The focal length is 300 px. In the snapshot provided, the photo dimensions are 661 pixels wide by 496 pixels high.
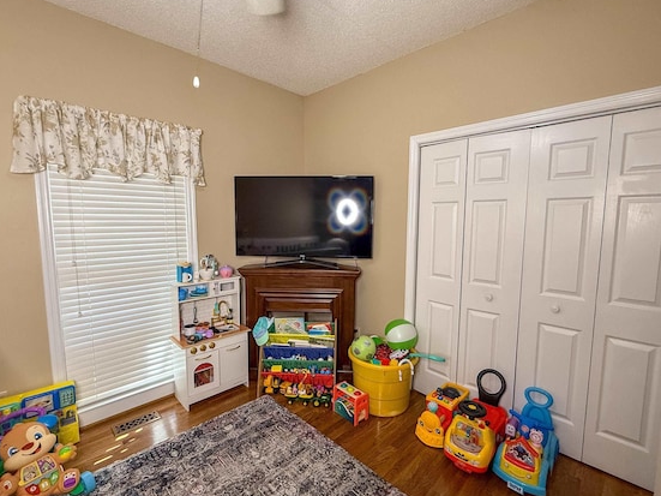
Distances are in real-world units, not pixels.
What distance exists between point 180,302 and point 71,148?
1.22 m

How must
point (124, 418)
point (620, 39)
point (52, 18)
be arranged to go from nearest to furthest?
point (620, 39) → point (52, 18) → point (124, 418)

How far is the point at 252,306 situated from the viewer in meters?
2.59

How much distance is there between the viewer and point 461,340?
2.23m

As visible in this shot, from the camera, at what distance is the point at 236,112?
105 inches

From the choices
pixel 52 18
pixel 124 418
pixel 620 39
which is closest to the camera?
pixel 620 39

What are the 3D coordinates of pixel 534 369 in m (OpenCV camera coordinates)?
(1.32, 0.78, 1.90)

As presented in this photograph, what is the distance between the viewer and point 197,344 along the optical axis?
2312 millimetres

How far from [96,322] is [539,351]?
2.96 metres

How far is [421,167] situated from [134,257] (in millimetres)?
2279

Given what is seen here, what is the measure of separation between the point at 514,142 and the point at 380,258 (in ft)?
4.19

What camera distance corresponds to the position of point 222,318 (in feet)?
8.64

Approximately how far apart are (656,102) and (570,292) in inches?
40.9

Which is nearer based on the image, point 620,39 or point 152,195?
point 620,39

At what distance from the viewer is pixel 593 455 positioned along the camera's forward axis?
172 cm

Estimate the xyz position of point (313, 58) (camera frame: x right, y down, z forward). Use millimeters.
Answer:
(-132, -1507, 2400)

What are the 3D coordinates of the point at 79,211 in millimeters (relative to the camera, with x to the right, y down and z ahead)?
(-1633, -234, 1980)

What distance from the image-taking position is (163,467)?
68.8 inches

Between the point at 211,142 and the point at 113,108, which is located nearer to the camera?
the point at 113,108

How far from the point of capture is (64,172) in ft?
6.23

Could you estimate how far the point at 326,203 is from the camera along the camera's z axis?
104 inches

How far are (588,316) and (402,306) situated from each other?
3.93ft

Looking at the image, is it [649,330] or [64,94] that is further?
[64,94]
